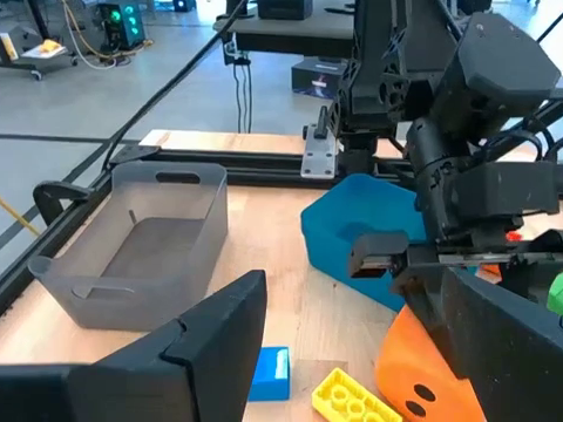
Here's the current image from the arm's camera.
> What's the range from the camera to the point at (170, 151)?
A: 0.17 m
B: 0.42 m
C: 0.27 m
D: 0.65 m
D
> From the camera's point of view, is the point at (153, 86) more than 2 m away?
A: Yes
B: No
A
> So how far away from us is the point at (120, 75) in this picture?
A: 3.83 m
B: 7.52 m
A
> Looking at this photo, what's the depth of the point at (191, 26)?
A: 10.10 m
B: 36.81 m
C: 5.29 m
D: 19.29 m
C
